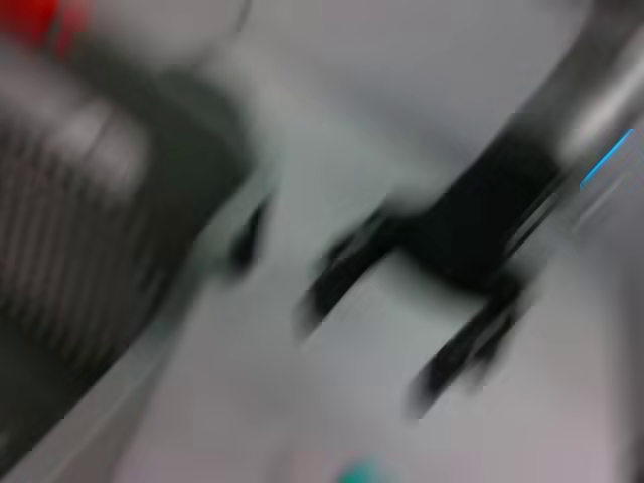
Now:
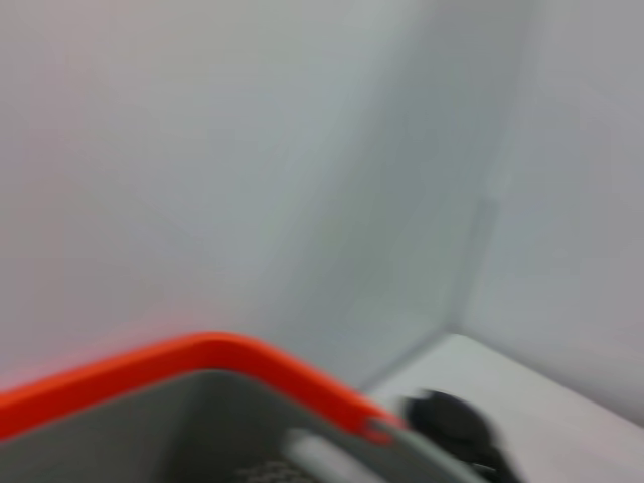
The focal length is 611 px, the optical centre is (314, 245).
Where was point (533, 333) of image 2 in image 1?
[316, 112]
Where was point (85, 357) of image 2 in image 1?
out of view
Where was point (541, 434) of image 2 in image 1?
[313, 202]
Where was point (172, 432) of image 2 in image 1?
out of view
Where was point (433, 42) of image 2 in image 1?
out of view
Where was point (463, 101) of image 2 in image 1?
out of view
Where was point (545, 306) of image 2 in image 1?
[329, 83]
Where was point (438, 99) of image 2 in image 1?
out of view
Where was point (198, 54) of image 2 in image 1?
out of view
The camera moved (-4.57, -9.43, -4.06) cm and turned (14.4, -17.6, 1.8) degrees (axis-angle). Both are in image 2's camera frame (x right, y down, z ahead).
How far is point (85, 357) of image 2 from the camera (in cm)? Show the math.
Match in image 1: out of view, so can't triangulate
Depth by eye ≈ 37.3 cm
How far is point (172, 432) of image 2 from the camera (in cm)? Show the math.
Match in image 1: out of view, so can't triangulate
Depth by eye ≈ 42.2 cm
